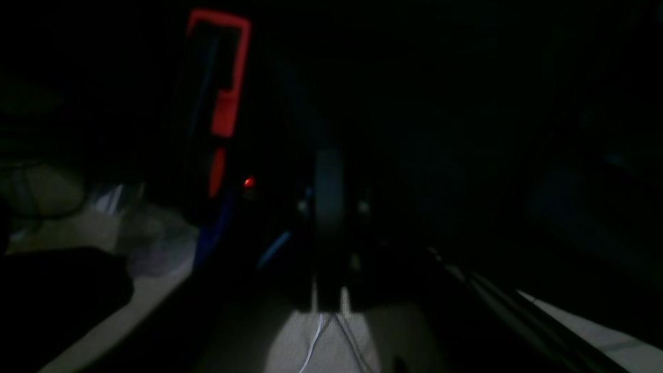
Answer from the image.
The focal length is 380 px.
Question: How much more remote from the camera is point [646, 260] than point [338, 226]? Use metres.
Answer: 0.105

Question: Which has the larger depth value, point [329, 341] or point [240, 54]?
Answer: point [329, 341]

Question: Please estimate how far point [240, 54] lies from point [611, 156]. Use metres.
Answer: 0.191

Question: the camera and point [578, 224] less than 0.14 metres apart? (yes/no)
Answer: no

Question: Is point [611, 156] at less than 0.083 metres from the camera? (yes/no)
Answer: no

